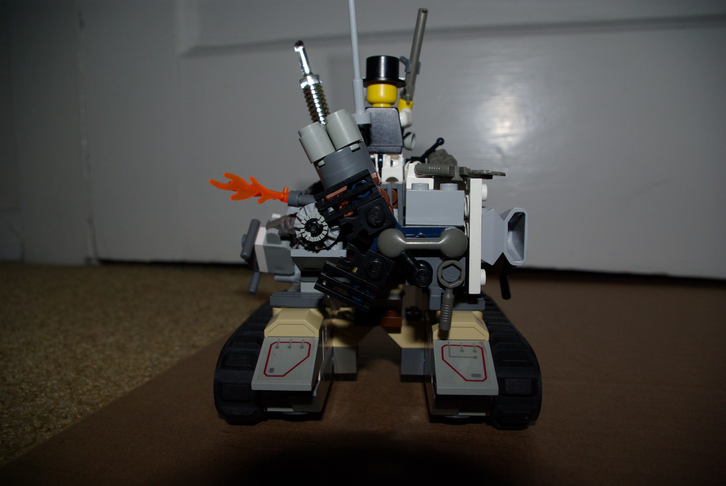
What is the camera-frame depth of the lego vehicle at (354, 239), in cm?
19.5
